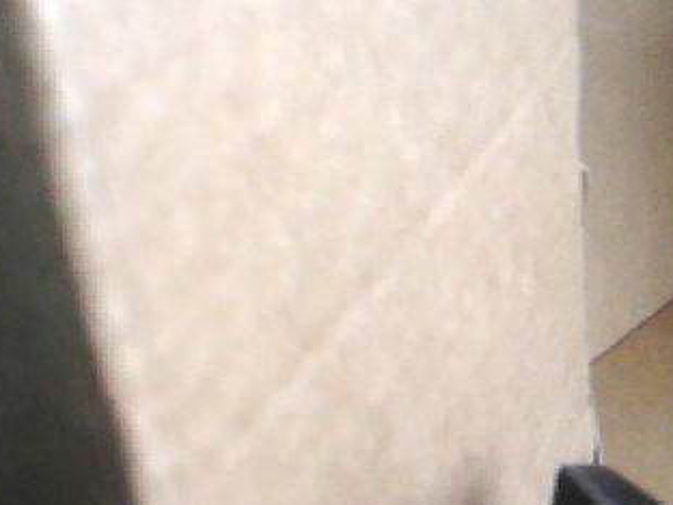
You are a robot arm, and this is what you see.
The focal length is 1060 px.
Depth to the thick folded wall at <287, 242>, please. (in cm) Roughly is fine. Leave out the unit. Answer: 9
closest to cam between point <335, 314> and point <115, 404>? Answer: point <115, 404>
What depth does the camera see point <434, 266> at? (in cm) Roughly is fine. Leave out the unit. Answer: 11
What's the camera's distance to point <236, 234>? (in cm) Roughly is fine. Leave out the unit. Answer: 8
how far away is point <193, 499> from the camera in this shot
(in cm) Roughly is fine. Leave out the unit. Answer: 8
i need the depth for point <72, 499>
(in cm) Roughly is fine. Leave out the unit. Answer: 9
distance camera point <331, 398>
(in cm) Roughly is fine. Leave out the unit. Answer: 10
